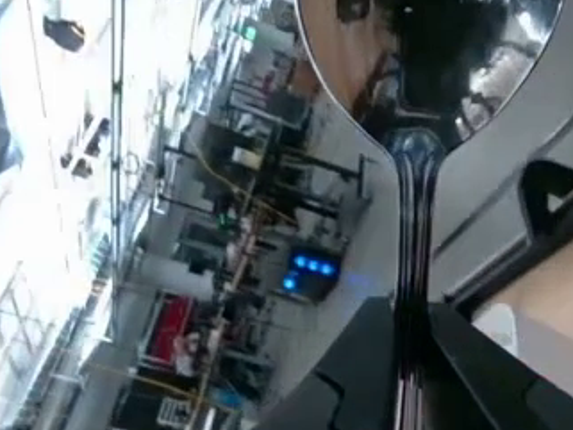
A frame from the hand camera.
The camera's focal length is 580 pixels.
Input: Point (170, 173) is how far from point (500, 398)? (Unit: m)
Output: Roughly 4.5 m.
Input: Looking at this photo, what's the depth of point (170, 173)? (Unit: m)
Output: Around 4.5 m.
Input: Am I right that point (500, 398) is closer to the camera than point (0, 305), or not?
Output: Yes.
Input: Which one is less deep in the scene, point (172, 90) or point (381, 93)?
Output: Point (381, 93) is in front.
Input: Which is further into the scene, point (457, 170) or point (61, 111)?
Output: Point (61, 111).
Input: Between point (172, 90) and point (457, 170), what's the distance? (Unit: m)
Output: Looks like 2.2 m.
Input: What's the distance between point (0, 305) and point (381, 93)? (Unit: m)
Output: They're about 4.5 m apart.
